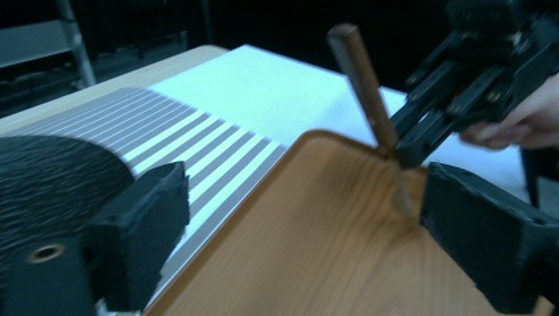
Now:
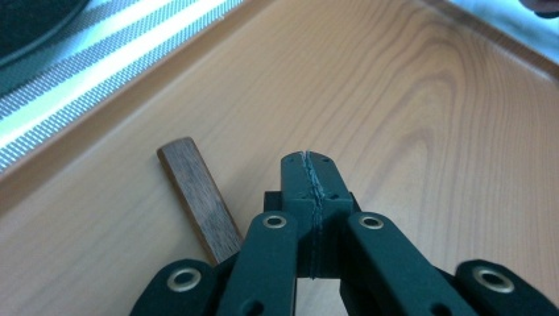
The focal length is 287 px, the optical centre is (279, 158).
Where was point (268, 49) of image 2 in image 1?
[260, 239]
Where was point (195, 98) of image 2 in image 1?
[203, 298]
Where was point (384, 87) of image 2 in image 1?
[359, 257]
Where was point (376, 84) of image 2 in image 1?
[352, 255]
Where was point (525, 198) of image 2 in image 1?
out of view
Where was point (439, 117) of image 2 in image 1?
[412, 279]
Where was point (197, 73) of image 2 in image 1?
[205, 273]
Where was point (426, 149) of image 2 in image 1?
out of view
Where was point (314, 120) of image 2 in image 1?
[299, 304]
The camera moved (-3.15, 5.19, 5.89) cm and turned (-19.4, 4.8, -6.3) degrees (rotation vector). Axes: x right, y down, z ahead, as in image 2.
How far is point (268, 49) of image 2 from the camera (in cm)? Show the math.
In image 1: (260, 239)
Lens distortion: small
With the camera's turn undone = (260, 239) rotated by (19.4, -4.8, 6.3) degrees = (233, 136)
Parallax in y = 136 − 49 = 87 px
Pixels from centre = 136 − 158 = -22 px
Depth = (focal length × move down − pixels from centre × move ahead) / parallax = (287 × 5.19 − (-22) × 5.89) / 87 = (1489.53 − (-129.58)) / 87 = 1619.11 / 87 = 18.6 cm
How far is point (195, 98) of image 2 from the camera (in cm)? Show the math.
In image 1: (203, 298)
Lens distortion: small
With the camera's turn undone = (203, 298) rotated by (19.4, -4.8, 6.3) degrees = (176, 184)
Parallax in y = 184 − 98 = 86 px
Pixels from centre = 184 − 158 = 26 px
Depth = (focal length × move down − pixels from centre × move ahead) / parallax = (287 × 5.19 − 26 × 5.89) / 86 = (1489.53 − 153.14) / 86 = 1336.39 / 86 = 15.5 cm
